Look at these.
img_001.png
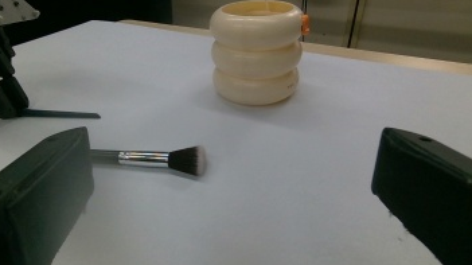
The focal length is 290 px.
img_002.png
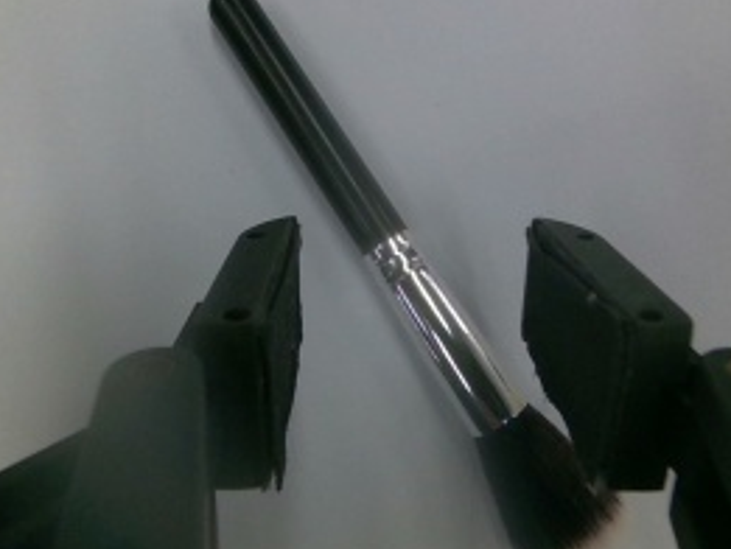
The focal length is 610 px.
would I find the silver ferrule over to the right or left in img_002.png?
Right.
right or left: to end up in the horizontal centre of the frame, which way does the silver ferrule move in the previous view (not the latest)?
Right.
